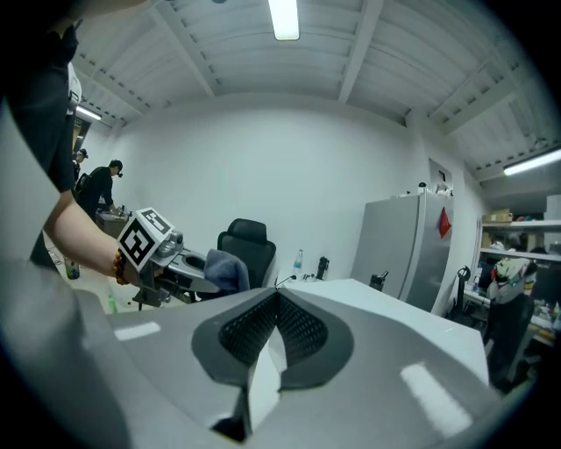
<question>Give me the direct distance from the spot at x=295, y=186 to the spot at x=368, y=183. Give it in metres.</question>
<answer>0.720 m.</answer>
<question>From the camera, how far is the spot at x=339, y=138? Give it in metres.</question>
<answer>1.156 m.</answer>
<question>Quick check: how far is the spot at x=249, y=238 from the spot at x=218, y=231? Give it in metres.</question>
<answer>0.375 m.</answer>
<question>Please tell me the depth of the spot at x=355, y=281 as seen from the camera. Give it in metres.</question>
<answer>0.423 m.</answer>
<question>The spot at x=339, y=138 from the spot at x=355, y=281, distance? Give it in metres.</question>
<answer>1.349 m.</answer>
